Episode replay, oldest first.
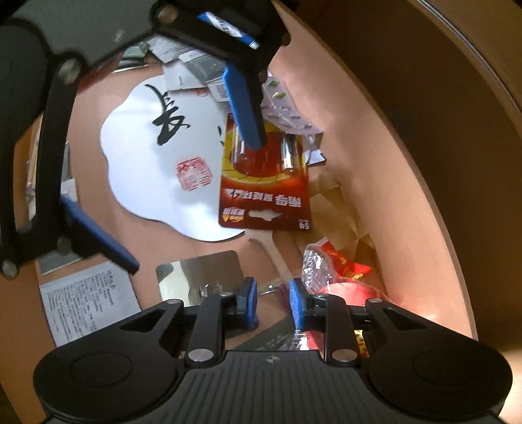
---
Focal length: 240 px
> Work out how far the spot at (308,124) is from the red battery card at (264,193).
10 centimetres
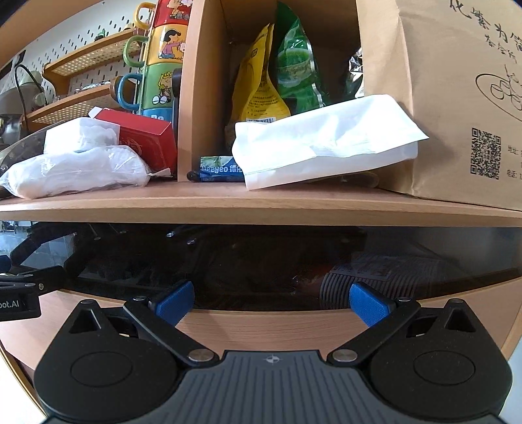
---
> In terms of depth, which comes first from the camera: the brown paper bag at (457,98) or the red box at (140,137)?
the brown paper bag
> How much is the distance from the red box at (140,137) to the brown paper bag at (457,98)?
24 centimetres
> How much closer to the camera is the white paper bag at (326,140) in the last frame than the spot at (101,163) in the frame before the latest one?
5 centimetres
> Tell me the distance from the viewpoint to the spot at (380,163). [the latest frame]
11 centimetres
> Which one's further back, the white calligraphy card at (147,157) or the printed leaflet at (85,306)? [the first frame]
the white calligraphy card
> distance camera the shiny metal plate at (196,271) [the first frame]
17 centimetres
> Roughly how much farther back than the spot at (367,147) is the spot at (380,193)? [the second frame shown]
3 centimetres
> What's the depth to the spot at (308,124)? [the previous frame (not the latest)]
24 centimetres
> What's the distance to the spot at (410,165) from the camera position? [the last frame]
13 centimetres
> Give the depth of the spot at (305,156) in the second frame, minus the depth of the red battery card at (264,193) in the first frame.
-10 centimetres
